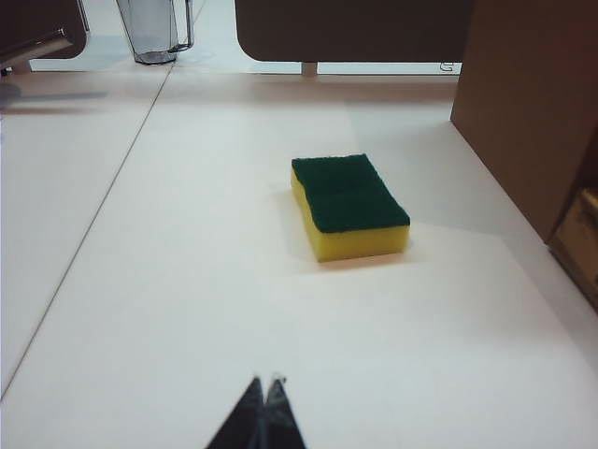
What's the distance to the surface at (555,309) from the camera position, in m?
0.281 m
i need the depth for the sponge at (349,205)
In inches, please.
12.6 in
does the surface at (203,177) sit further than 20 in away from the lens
no
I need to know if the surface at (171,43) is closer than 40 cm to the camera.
no
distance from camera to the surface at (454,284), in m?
0.296 m
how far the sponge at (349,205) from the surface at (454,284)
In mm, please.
93 mm
